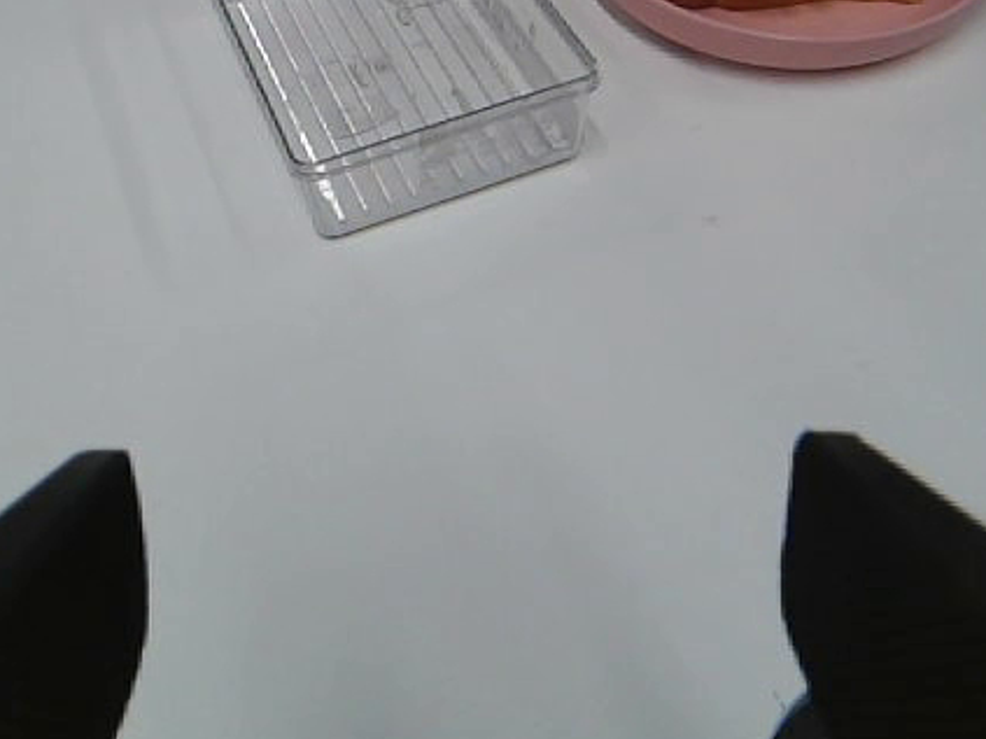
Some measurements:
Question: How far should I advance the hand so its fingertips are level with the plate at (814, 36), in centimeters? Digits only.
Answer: 40.7

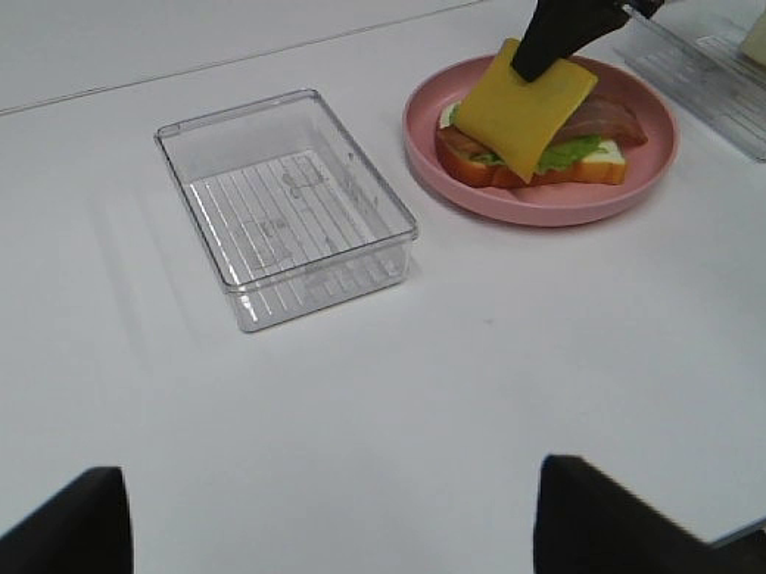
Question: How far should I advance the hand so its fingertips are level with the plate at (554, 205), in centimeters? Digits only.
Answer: 40.7

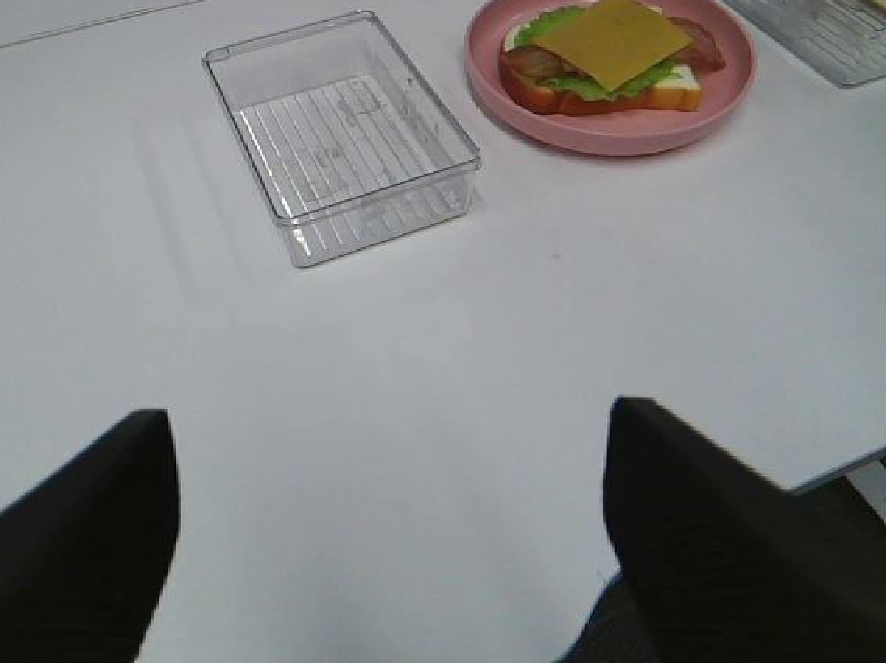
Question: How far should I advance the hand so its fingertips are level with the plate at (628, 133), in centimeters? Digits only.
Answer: 40.8

